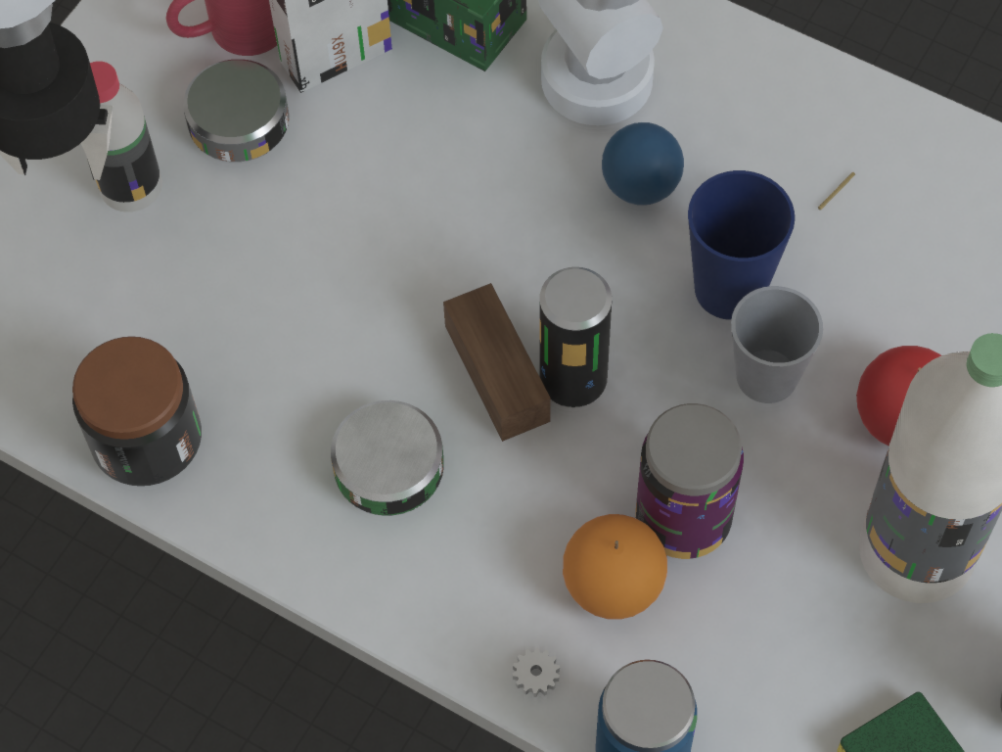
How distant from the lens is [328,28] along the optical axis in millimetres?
1767

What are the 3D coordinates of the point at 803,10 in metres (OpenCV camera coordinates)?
(0.381, -0.460, 2.708)

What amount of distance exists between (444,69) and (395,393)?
311 mm

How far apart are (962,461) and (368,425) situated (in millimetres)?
469

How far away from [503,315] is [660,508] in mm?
220

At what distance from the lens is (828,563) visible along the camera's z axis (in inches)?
63.56

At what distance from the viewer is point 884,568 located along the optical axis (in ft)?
5.169

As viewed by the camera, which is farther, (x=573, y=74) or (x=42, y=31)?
(x=573, y=74)

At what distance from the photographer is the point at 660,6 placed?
1855 mm

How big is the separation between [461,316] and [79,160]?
14.47 inches

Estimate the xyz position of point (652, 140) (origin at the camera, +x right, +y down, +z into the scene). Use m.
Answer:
(0.120, -0.187, 1.713)

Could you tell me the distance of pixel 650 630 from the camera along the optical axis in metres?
1.592

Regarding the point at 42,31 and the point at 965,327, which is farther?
the point at 965,327

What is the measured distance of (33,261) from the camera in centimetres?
174.7

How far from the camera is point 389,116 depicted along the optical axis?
1807 millimetres

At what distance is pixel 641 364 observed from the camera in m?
1.695

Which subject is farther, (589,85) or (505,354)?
(589,85)
